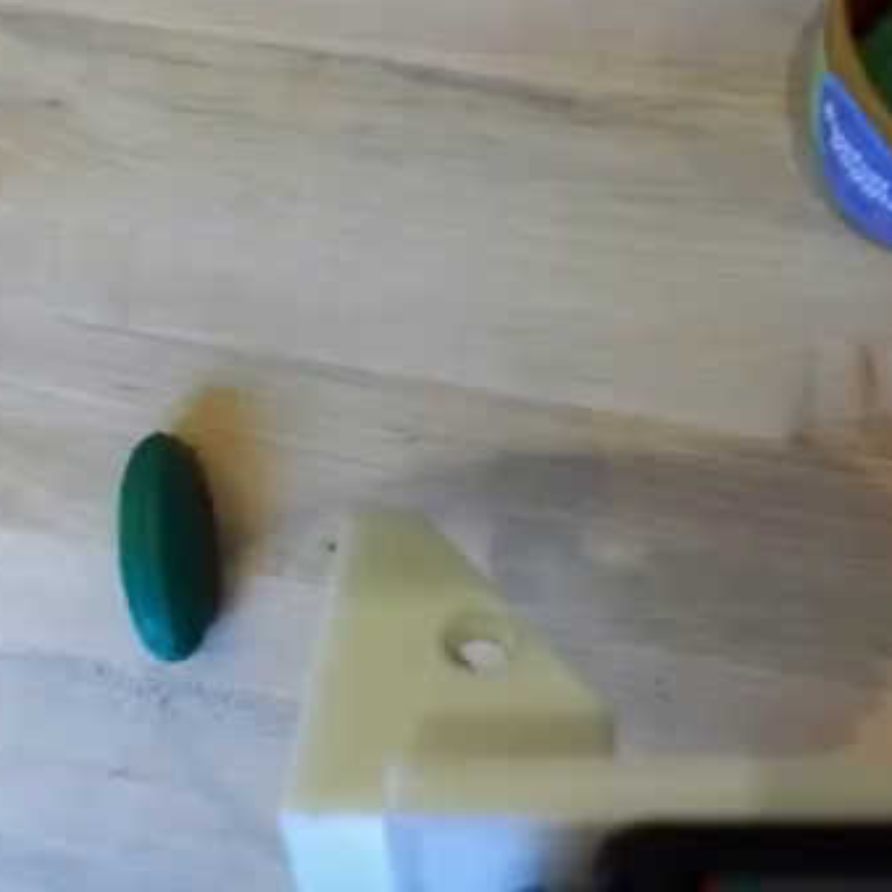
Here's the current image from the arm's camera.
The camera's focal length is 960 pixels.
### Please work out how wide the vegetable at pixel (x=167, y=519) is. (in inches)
around 1.5 in

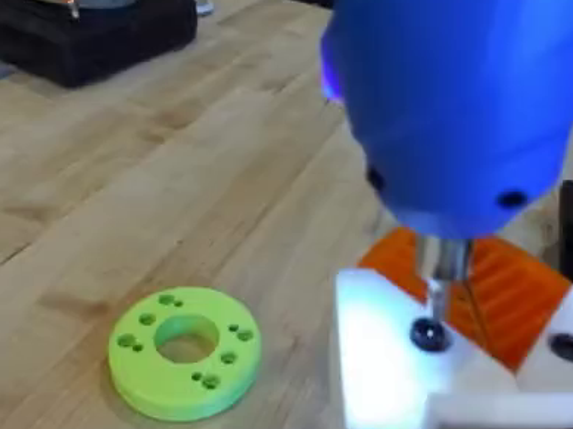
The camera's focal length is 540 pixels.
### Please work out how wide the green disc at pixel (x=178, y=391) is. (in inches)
around 3.4 in

